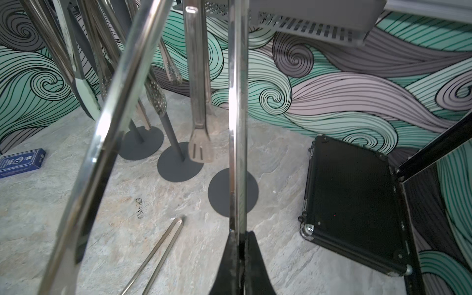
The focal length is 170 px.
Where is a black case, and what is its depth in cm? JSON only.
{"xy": [354, 219], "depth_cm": 38.7}
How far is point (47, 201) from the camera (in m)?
0.419
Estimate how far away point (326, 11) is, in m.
0.272
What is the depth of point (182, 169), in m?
0.501
